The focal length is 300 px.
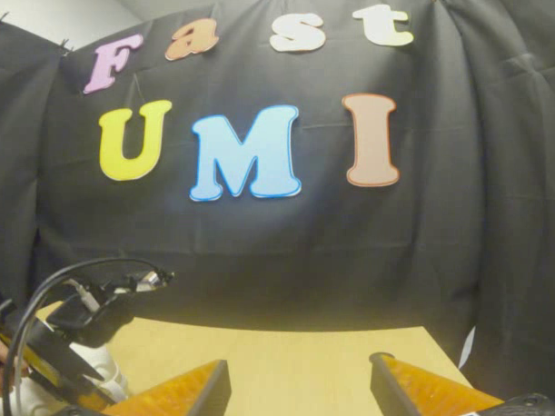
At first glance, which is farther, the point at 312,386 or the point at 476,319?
the point at 476,319

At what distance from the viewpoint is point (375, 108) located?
0.81 meters

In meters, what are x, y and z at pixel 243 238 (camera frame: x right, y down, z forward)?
(-0.099, 0.100, 0.843)

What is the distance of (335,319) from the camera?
2.578ft

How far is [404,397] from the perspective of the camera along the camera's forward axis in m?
0.09

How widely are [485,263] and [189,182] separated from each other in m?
0.94

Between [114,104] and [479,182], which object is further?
[114,104]

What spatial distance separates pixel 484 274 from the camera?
0.67 metres

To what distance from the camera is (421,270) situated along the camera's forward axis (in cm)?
74.6

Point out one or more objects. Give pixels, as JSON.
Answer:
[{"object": "suitcase", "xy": [100, 362]}]

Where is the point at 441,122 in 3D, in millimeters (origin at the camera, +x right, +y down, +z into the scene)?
(493, -309, 751)

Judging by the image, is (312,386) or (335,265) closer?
(312,386)

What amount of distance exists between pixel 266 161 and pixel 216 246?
324 mm

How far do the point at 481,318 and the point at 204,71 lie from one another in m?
1.30

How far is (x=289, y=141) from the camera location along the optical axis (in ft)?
2.78

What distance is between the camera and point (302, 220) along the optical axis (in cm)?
81.9

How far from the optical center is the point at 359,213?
0.80 metres

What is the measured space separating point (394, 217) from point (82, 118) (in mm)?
1307
